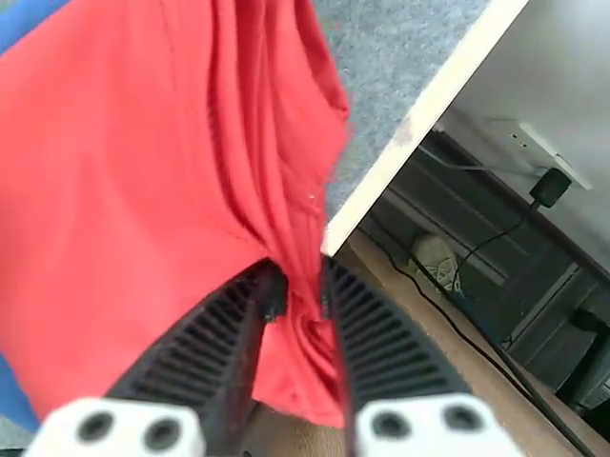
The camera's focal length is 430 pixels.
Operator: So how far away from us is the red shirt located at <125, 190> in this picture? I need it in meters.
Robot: 0.160
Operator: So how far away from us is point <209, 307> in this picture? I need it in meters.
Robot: 0.103
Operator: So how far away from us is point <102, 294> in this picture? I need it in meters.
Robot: 0.172
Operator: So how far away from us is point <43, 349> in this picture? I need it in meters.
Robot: 0.175
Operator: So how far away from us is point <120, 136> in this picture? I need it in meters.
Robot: 0.154
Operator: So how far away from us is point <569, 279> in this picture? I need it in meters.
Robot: 1.139
